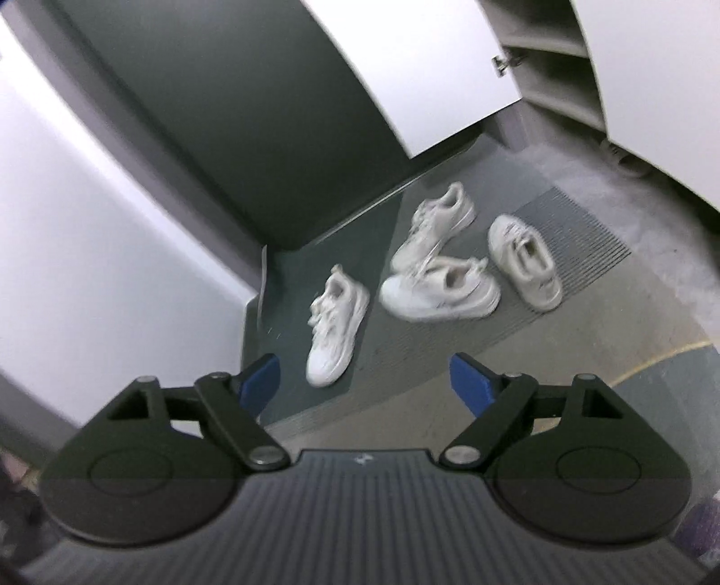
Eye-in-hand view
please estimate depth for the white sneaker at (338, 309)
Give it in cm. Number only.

77.2

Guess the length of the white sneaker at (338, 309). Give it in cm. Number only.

27.4

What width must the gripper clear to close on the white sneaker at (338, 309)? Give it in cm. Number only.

11.5

